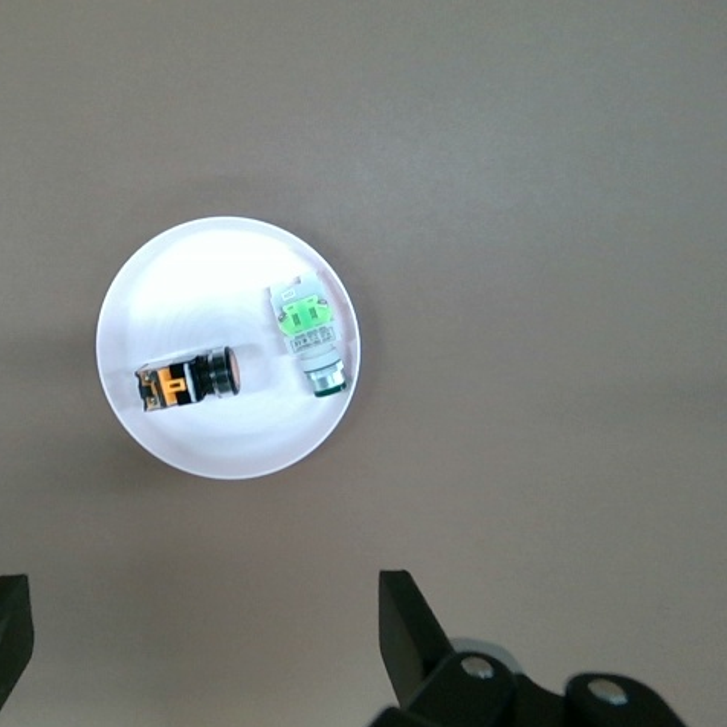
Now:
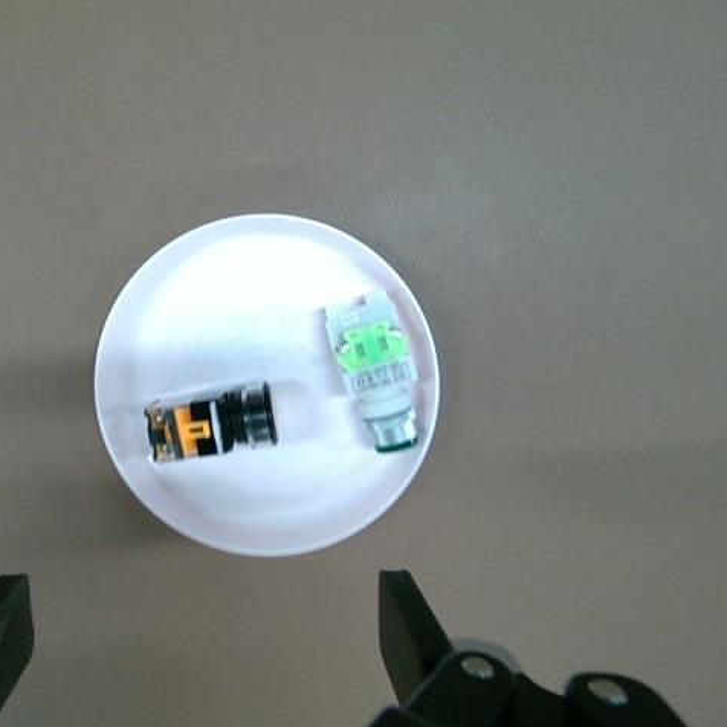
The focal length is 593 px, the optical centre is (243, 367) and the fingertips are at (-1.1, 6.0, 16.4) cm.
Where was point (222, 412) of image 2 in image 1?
[194, 371]
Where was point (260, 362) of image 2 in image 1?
[224, 331]
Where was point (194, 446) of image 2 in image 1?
[174, 398]
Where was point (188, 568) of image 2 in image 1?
[179, 493]
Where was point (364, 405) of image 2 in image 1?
[303, 360]
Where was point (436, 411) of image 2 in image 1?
[358, 362]
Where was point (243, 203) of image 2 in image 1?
[204, 207]
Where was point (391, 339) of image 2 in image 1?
[319, 310]
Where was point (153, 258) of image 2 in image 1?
[136, 254]
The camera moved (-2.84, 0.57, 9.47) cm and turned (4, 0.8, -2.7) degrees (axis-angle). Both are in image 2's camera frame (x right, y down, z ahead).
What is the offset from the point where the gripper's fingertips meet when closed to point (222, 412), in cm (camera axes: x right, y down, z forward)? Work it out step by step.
Same point in image 1: (194, 371)
Lens distortion: small
Without the rotation = (194, 371) rotated by (-4, -0.8, 2.7) degrees = (184, 410)
Shift in x = 184 - 222 = -38 px
Pixels from centre = 184 - 243 = -59 px
Depth = (focal length * move right - pixels from centre * move ahead) / shift = (593 * (-2.84) - (-59) * 9.47) / (-38) = (-1684.12 - (-558.73)) / (-38) = -1125.39 / (-38) = 29.6 cm
Right of the camera = (x - centre x) * depth / focal length = (222 - 243) * 29.6 / 593 = -1.0 cm
Down from the camera = (y - centre y) * depth / focal length = (412 - 367) * 29.6 / 593 = 2.2 cm
From the fingertips = (right, down, depth) - fingertips = (-1.0, 2.2, 29.6) - (-1.1, 6.0, 16.4) = (0.1, -3.8, 13.2) cm
Between the fingers? no
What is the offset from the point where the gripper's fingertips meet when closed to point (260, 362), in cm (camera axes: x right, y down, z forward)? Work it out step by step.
Same point in image 1: (224, 331)
Lens distortion: small
Without the rotation = (224, 331) rotated by (-4, -0.8, 2.7) degrees = (216, 371)
Shift in x = 216 - 260 = -44 px
Pixels from centre = 216 - 243 = -27 px
Depth = (focal length * move right - pixels from centre * move ahead) / shift = (593 * (-2.84) - (-27) * 9.47) / (-44) = (-1684.12 - (-255.69)) / (-44) = -1428.43 / (-44) = 32.5 cm
Right of the camera = (x - centre x) * depth / focal length = (260 - 243) * 32.5 / 593 = 0.9 cm
Down from the camera = (y - centre y) * depth / focal length = (362 - 367) * 32.5 / 593 = -0.3 cm
From the fingertips = (right, down, depth) - fingertips = (0.9, -0.3, 32.5) - (-1.1, 6.0, 16.4) = (2.0, -6.3, 16.1) cm
Between the fingers? no
